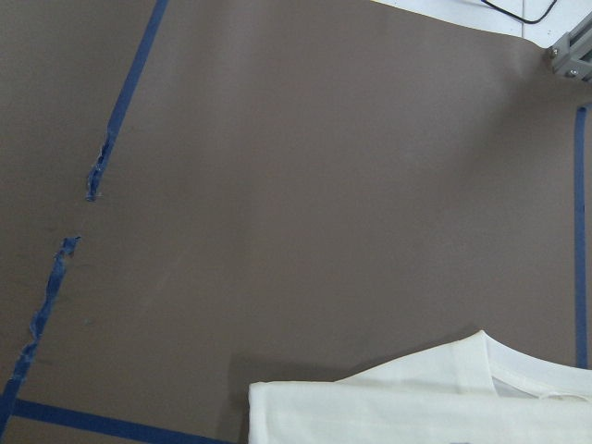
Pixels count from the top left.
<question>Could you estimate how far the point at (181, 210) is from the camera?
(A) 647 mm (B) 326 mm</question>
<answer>(B)</answer>
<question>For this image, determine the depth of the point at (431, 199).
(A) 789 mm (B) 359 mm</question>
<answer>(B)</answer>
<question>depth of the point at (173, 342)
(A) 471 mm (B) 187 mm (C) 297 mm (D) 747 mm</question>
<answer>(C)</answer>
